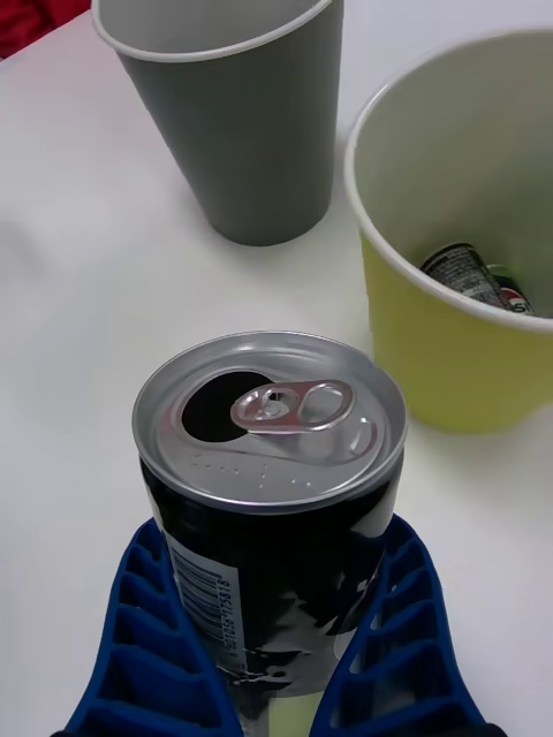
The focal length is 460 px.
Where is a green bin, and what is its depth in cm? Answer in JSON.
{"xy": [461, 357], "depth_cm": 24.5}
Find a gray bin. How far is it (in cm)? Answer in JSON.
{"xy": [248, 138], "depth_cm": 37.4}
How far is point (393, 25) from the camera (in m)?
0.637
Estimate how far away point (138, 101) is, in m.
0.660
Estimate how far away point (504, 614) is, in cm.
33.2
